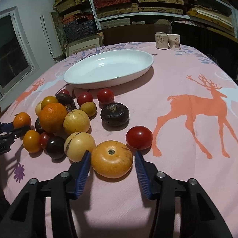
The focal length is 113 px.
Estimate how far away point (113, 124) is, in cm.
15.6
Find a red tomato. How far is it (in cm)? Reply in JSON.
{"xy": [139, 137], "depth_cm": 12.1}
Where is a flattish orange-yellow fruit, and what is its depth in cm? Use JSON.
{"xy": [111, 159], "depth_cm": 10.5}
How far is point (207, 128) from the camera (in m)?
0.127
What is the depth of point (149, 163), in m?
0.095
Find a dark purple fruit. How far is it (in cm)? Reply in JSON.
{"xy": [114, 114], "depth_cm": 15.3}
